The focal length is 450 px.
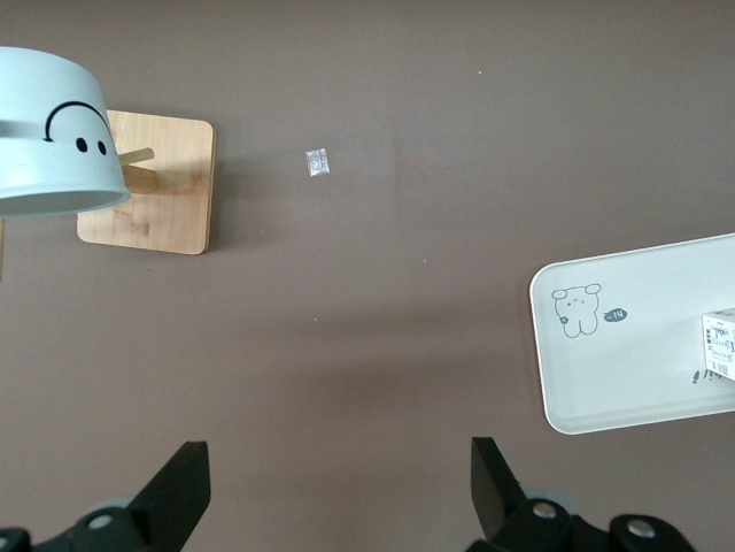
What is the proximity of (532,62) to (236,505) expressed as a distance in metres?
0.664

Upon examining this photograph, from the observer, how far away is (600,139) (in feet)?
1.697

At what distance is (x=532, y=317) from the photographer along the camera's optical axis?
54.1cm

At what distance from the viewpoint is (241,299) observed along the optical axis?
0.554m

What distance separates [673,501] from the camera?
567 mm

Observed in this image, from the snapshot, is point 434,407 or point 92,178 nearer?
point 92,178

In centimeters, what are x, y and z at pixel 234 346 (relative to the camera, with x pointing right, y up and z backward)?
(-17.2, -8.3, -56.1)

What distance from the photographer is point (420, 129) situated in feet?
1.713

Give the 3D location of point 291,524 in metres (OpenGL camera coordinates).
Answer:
(-0.106, -0.324, -0.588)

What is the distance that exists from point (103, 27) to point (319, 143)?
288mm

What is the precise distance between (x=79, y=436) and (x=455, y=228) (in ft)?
1.828

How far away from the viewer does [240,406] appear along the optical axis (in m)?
0.570

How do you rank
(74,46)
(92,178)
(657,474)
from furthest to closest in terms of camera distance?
(657,474)
(74,46)
(92,178)

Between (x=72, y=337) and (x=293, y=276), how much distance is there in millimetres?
299

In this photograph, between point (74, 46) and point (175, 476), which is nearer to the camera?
point (175, 476)

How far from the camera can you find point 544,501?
0.108 m

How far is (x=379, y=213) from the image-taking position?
21.09 inches

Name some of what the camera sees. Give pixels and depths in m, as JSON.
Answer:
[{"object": "cup", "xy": [51, 150], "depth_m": 0.262}, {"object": "tray", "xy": [626, 368], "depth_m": 0.547}, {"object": "small pale scrap", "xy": [318, 162], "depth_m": 0.531}]
